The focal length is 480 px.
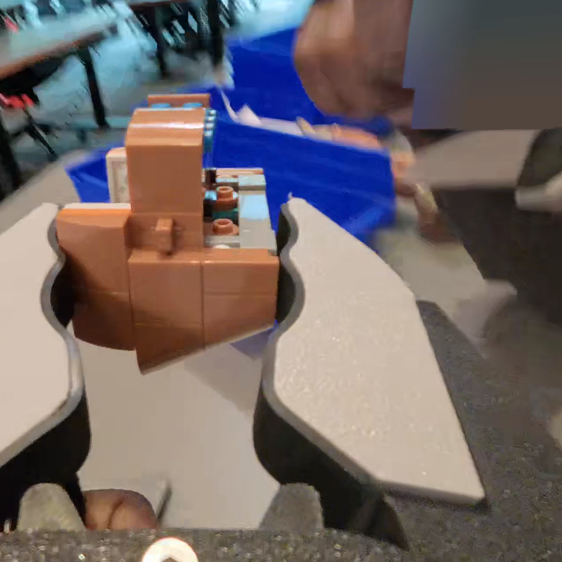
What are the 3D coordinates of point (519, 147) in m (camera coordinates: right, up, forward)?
(0.062, 0.038, 0.149)

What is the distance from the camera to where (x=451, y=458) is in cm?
7.3

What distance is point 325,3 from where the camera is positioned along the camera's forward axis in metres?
0.192

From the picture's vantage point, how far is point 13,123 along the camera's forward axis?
324.9cm

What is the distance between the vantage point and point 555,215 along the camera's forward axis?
0.355 meters

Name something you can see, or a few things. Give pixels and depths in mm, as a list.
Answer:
- grey bench [178, 437]: 359 mm
- blurred blue bin [303, 162]: 561 mm
- brown lego build [162, 262]: 100 mm

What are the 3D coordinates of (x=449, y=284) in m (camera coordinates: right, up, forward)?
(0.145, 0.002, 0.499)

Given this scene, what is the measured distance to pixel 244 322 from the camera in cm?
11.0

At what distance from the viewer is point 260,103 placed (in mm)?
947

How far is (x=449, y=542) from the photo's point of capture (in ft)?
0.211

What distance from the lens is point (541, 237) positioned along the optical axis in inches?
14.51
